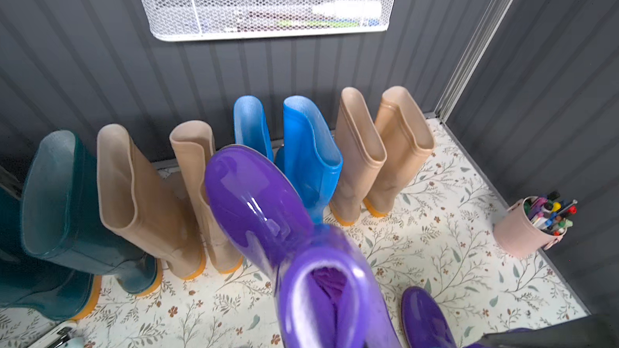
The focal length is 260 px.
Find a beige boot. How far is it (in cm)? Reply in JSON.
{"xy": [143, 212], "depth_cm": 32.7}
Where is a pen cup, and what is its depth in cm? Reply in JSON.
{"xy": [520, 238], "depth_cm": 60.1}
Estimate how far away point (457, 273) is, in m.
0.598
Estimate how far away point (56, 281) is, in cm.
40.5
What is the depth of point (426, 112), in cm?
94.8
